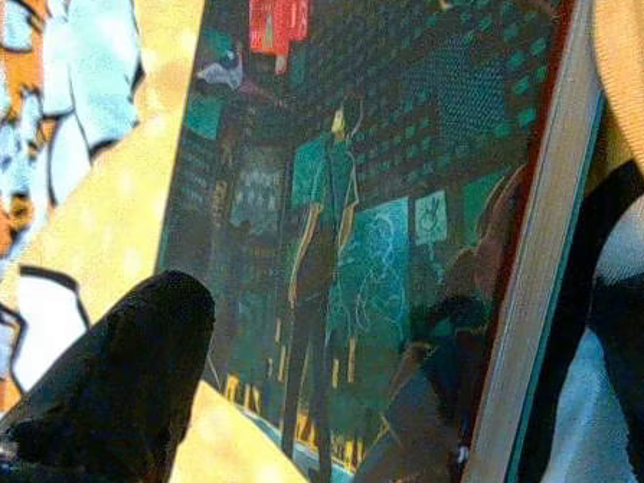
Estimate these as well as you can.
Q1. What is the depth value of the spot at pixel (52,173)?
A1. Somewhere near 38.2 centimeters.

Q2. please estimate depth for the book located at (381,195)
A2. The depth is 10.4 centimeters.

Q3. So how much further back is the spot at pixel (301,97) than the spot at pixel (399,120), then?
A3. The spot at pixel (301,97) is 3.0 centimeters farther back.

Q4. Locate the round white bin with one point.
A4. The camera can't see the round white bin from here.

